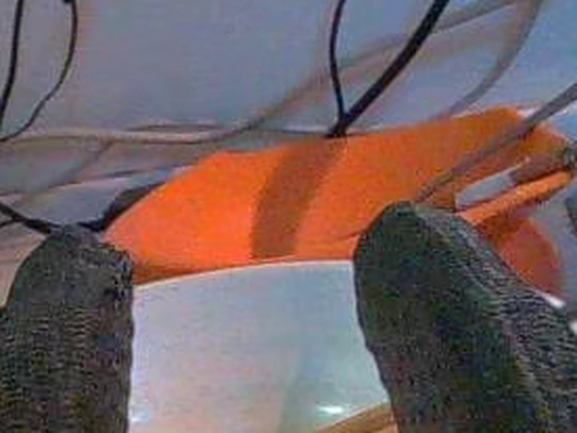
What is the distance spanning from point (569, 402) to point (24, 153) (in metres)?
0.535

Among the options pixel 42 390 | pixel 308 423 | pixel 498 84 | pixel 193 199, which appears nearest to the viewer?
pixel 42 390

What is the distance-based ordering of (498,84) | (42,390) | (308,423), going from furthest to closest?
(498,84)
(308,423)
(42,390)

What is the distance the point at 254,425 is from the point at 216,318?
0.028 meters

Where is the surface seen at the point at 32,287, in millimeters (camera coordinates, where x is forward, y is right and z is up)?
(83, -26, -7)

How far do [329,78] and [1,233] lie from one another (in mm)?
244

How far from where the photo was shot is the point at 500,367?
0.071m

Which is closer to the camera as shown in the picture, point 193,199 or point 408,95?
point 193,199

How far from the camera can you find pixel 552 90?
491 mm

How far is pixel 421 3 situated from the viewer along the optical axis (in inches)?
18.75

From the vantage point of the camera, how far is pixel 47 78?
543 millimetres

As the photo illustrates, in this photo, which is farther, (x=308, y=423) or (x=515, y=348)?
(x=308, y=423)

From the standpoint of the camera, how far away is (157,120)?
1.758 feet

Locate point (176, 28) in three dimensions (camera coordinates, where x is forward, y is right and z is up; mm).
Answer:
(514, -70, 116)

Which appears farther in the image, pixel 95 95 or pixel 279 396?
pixel 95 95

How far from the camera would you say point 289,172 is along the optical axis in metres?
0.410

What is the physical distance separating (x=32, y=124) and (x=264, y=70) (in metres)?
0.167

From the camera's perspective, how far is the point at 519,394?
6.9 cm

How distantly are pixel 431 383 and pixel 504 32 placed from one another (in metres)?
0.432

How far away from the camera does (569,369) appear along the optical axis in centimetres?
7.1

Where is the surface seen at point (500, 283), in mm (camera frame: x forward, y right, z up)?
(81, 19, -6)

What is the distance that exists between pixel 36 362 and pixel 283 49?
0.447 meters

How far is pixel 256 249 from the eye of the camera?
384 mm
